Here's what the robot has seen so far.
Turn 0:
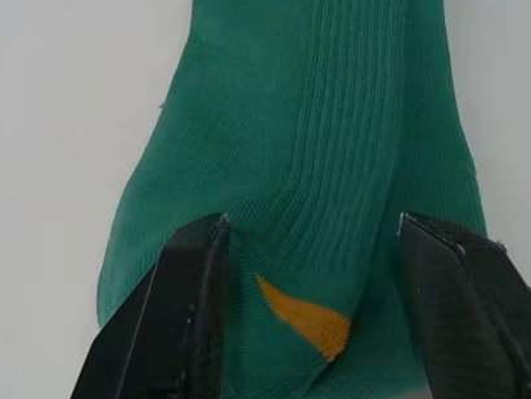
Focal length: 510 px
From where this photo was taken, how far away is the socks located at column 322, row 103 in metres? 0.115
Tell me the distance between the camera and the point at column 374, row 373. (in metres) 0.094
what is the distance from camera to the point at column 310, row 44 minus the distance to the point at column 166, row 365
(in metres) 0.062
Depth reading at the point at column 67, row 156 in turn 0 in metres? 0.177
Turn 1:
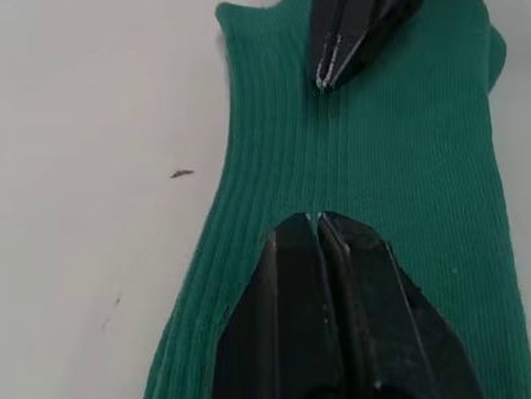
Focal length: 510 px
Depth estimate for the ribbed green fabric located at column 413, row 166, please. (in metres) 0.128
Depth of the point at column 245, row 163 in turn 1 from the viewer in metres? 0.135
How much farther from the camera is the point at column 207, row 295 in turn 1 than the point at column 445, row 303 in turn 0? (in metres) 0.030
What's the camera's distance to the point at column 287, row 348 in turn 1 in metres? 0.062
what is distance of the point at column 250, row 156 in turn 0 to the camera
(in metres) 0.115
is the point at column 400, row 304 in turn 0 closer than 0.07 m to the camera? No.
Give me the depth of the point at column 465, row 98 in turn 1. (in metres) 0.145
